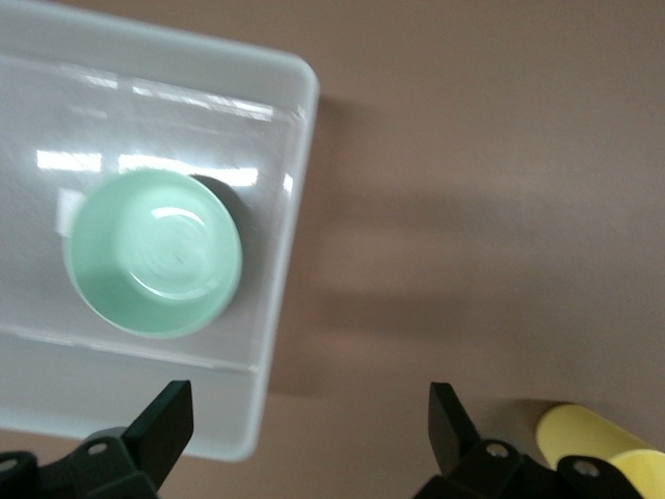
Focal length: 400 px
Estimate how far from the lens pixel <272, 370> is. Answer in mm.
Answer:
344 millimeters
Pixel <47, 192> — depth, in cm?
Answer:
31.2 centimeters
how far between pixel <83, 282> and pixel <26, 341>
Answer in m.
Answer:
0.093 meters
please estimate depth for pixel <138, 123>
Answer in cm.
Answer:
30.6 centimeters
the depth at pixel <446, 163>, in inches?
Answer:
12.8 inches
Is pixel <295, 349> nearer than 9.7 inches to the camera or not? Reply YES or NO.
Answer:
NO
